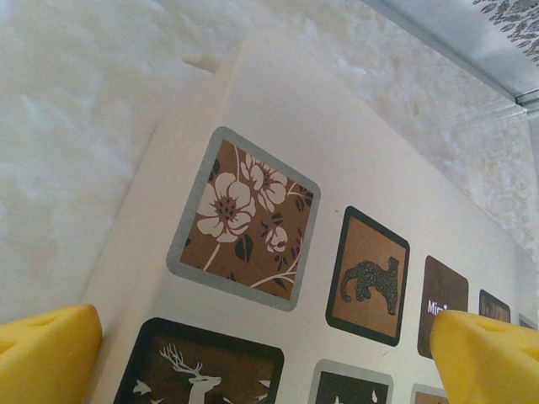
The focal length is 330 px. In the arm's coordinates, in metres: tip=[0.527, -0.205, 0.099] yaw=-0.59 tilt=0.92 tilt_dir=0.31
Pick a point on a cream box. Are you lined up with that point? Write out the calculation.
Cream box: pixel (253, 84)
Going straight down, the gripper lands at: (266, 325)
Error right in the picture ≈ -0.011 m
Error up in the picture ≈ 0.067 m
Picture right, in the arm's axes = (cos(yaw), sin(yaw)) = (cos(-0.59), sin(-0.59)) = (0.831, -0.556)
Picture up, in the arm's axes = (-sin(yaw), cos(yaw)) = (0.556, 0.831)
Move = error right · picture right + error up · picture up = -0.011 · (0.831, -0.556) + 0.067 · (0.556, 0.831) = (0.028, 0.062) m
New position = tip + move = (0.527, -0.205) + (0.028, 0.062) = (0.555, -0.143) m
Distance to move = √(0.028² + 0.062²) = 0.068 m
Lined up (within 0.02 m)? 0.068 ≥ 0.02, so no
